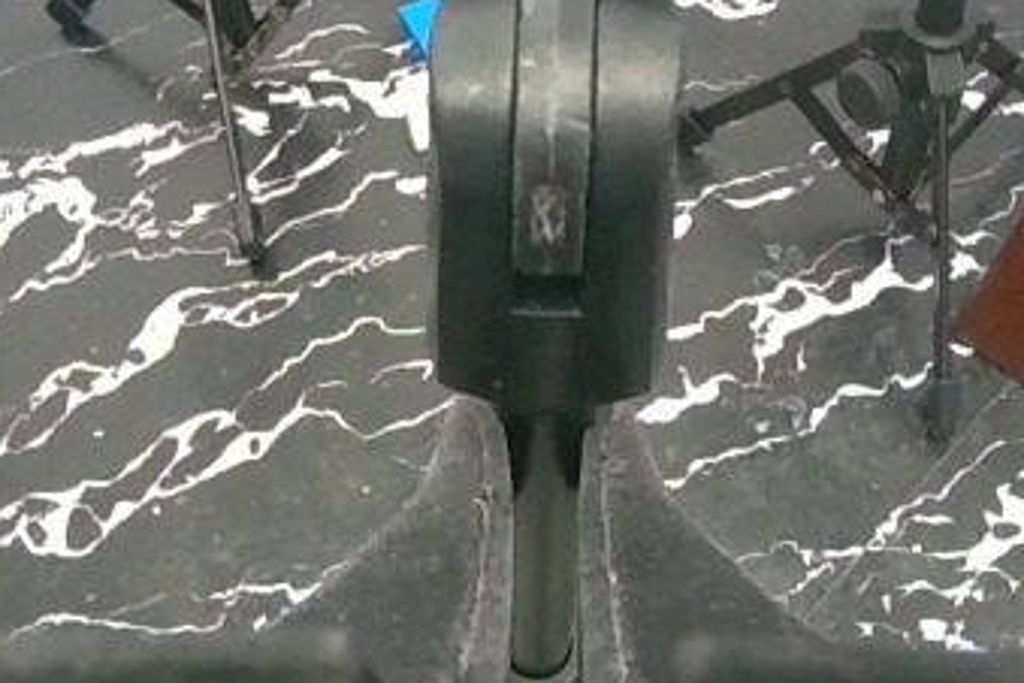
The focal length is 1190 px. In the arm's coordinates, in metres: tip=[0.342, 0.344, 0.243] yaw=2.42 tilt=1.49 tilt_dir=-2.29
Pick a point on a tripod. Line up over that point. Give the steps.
Tripod: pixel (898, 80)
Spot straight below the gripper: (554, 432)
Error right in the image ≈ 0.097 m
Error up in the image ≈ 0.193 m
Image right, in the arm's axes = (cos(yaw), sin(yaw)) = (cos(2.42), sin(2.42)) = (-0.751, 0.661)
Image up, in the arm's axes = (-sin(yaw), cos(yaw)) = (-0.661, -0.751)
Move = error right * image right + error up * image up = 0.097 * (-0.751, 0.661) + 0.193 * (-0.661, -0.751) = (-0.200, -0.081) m
New position = tip + move = (0.342, 0.344) + (-0.200, -0.081) = (0.142, 0.263) m
Length of the move = sqrt((-0.200)^2 + (-0.081)^2) = 0.216 m
Lined up before the move (within 0.02 m)? 0.216 >= 0.02, so no
